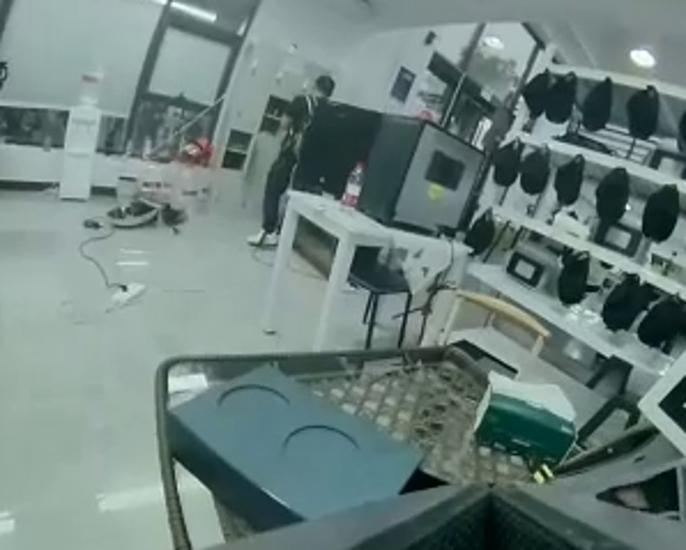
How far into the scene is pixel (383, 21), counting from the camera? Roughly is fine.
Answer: Approximately 378 cm.
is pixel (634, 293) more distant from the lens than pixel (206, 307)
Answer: Nope.
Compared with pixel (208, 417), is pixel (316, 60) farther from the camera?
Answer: Yep.
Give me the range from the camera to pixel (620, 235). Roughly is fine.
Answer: Approximately 128 cm.
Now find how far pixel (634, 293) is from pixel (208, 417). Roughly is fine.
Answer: Approximately 148 cm.
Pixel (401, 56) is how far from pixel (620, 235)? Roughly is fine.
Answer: Approximately 423 cm.
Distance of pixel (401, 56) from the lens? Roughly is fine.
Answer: Approximately 442 cm.
